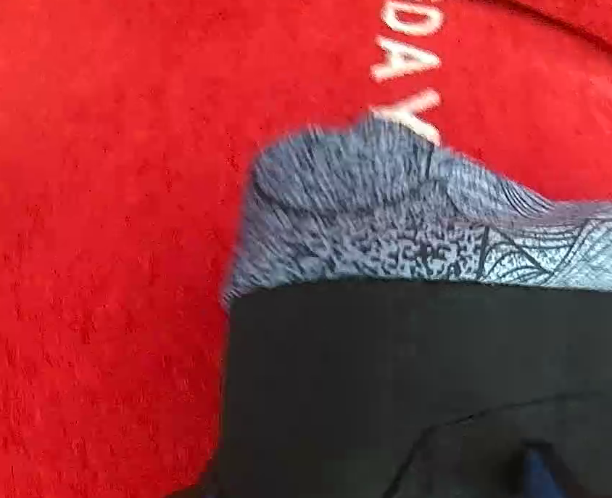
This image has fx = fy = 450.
Prompt: How far are point (465,189) and point (278,83) from each other (cm)? Tell me briefly.
Response: Looks like 13.0 centimetres.

Prompt: From the camera, how far is point (278,83) (cm)? Tell me briefly.
Response: Roughly 20.0 centimetres from the viewpoint.

Prompt: depth from camera for point (306,58)
Measure in cm. Tell me briefly.
Response: Maybe 20.7 centimetres.

